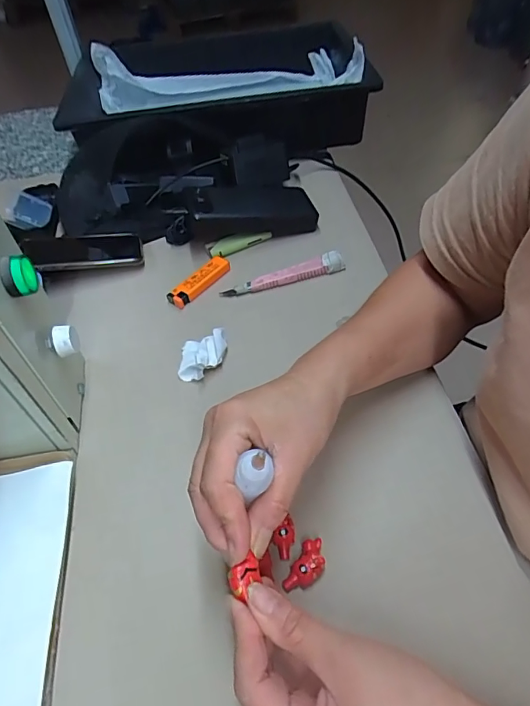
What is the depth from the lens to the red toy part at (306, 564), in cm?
31.6
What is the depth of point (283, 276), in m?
0.501
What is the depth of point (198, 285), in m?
0.510
